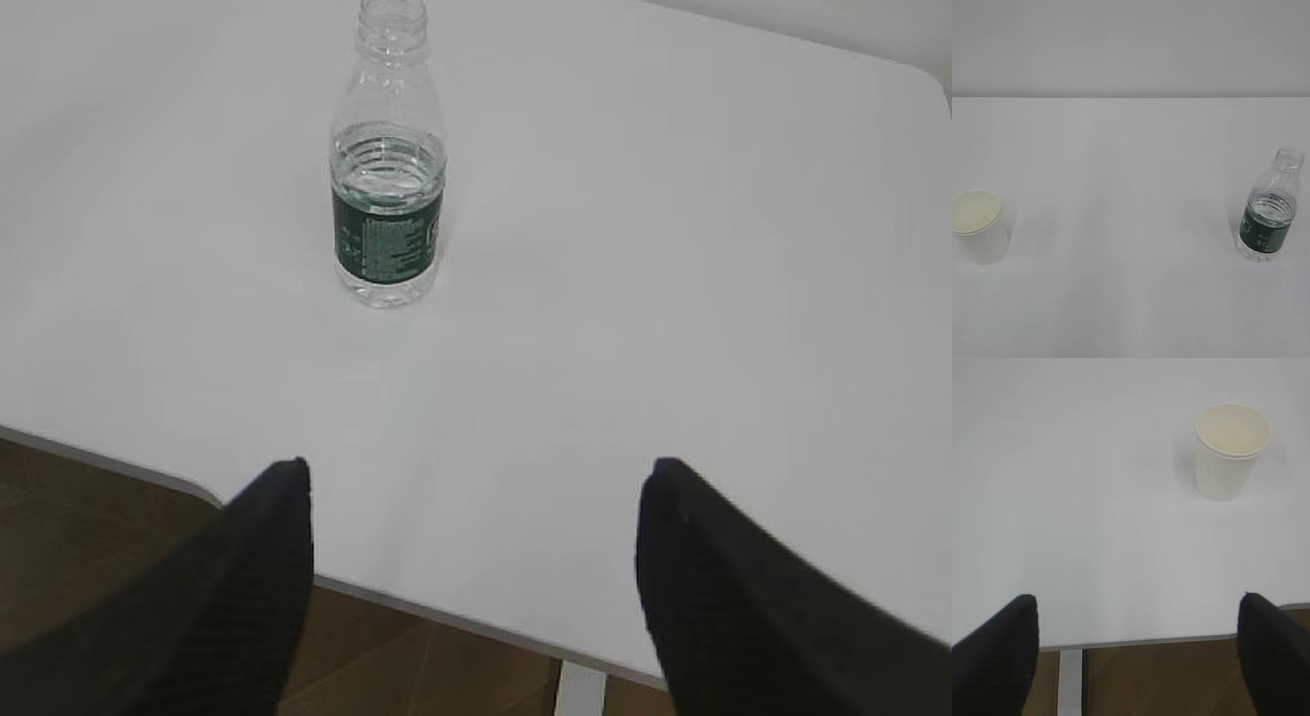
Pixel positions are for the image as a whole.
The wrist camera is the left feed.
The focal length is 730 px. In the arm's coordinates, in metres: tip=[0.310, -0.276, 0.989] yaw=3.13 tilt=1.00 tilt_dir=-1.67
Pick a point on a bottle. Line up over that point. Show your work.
Bottle: at (389, 170)
Spot straight below the gripper: (392, 682)
Offset right in the image ≈ -0.018 m
Offset up in the image ≈ 0.217 m
Image right, in the arm's axes = (cos(yaw), sin(yaw)) = (cos(3.13), sin(3.13)) = (-1.000, 0.012)
Image up, in the arm's axes = (-sin(yaw), cos(yaw)) = (-0.012, -1.000)
Move = offset right × image right + offset up × image up = -0.018 × (-1.000, 0.012) + 0.217 × (-0.012, -1.000) = (0.015, -0.217) m
New position = tip + move = (0.310, -0.276) + (0.015, -0.217) = (0.325, -0.493) m
Length of the move = √(0.015² + (-0.217)²) = 0.218 m
Lined up to begin with (within 0.02 m)? 0.218 ≥ 0.02, so no
